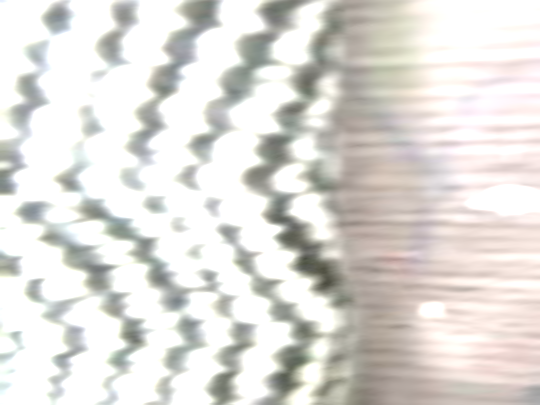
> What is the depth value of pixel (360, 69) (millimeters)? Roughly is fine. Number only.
89
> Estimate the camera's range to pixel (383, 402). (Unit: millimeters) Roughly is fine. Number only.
106
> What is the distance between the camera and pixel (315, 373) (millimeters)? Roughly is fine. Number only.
100
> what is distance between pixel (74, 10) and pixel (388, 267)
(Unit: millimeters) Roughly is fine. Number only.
59
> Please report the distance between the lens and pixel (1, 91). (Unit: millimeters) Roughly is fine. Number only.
83
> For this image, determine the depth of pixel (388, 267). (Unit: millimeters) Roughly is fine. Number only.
97
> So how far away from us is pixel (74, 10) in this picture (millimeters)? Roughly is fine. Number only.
78
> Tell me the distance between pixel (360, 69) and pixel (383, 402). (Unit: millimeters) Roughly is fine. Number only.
58
